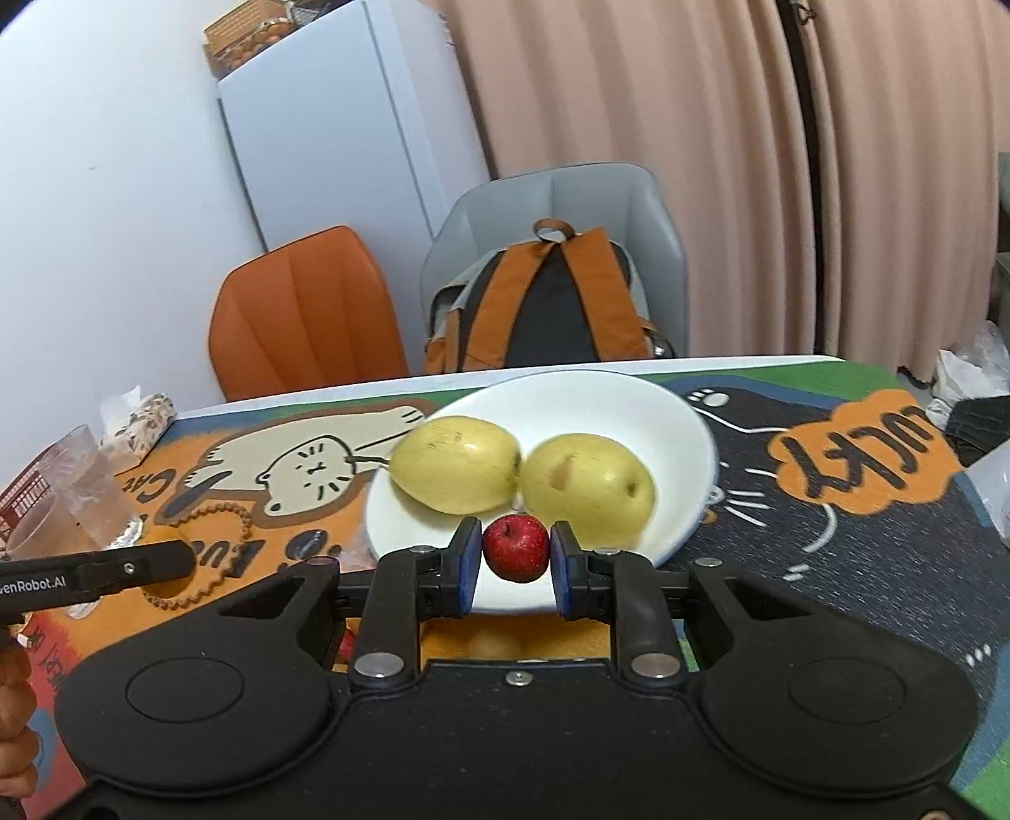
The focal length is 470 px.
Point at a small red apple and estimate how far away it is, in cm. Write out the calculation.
Pixel: (517, 553)
Edges: (515, 514), (515, 581)
Apparent size = 581 − 514 = 67 px
Real size ≈ 1.9 cm
Depth = focal length × real size ÷ apparent size = 470 × 1.9 ÷ 67 = 13.3 cm
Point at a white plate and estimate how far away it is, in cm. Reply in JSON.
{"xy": [639, 414], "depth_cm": 30.2}
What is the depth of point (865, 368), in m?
0.33
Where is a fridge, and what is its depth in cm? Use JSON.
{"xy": [352, 126], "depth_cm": 87.6}
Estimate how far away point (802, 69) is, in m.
0.90
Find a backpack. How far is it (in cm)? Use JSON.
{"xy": [534, 303], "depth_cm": 67.2}
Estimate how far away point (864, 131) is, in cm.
90.7
